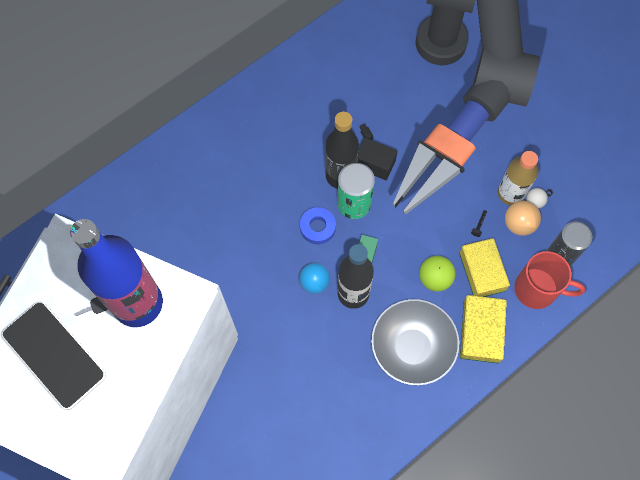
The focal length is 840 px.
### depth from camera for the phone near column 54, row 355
1.21 m.

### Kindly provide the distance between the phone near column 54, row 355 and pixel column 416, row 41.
Close to 0.98 m.

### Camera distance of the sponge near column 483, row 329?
I'd estimate 1.51 m.

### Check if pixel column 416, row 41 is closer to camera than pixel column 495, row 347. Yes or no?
No.

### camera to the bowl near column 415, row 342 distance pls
Close to 1.54 m.

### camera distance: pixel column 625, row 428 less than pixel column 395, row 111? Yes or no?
No.

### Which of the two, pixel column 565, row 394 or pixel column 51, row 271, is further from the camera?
The more distant is pixel column 565, row 394.

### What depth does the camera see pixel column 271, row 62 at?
Pixel column 271, row 62 sits about 1.75 m away.

